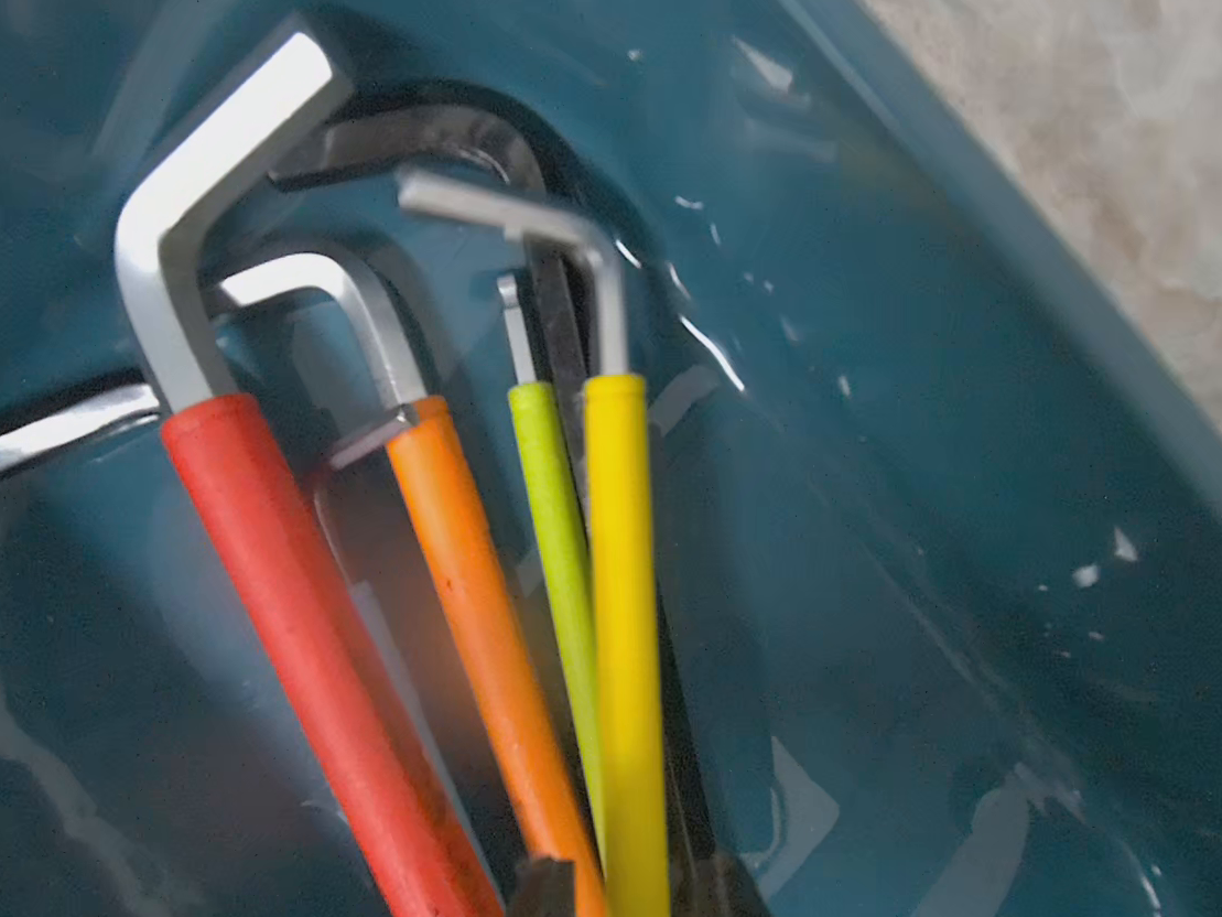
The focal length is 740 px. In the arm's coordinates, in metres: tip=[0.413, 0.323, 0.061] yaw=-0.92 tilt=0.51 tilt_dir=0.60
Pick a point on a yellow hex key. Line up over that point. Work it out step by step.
Yellow hex key: at (620, 627)
Spot straight below the gripper: (638, 871)
Gap right in the picture ≈ -0.003 m
Gap up in the picture ≈ 0.030 m
Picture right, in the arm's axes = (cos(yaw), sin(yaw)) = (cos(-0.92), sin(-0.92)) = (0.606, -0.796)
Picture up, in the arm's axes = (-sin(yaw), cos(yaw)) = (0.796, 0.606)
Move = gap right × picture right + gap up × picture up = -0.003 × (0.606, -0.796) + 0.030 × (0.796, 0.606) = (0.022, 0.021) m
Target = tip + move = (0.413, 0.323) + (0.022, 0.021) = (0.435, 0.344) m
Length of the move = √(0.022² + 0.021²) = 0.030 m
Lined up to begin with (within 0.02 m)? 0.030 ≥ 0.02, so no
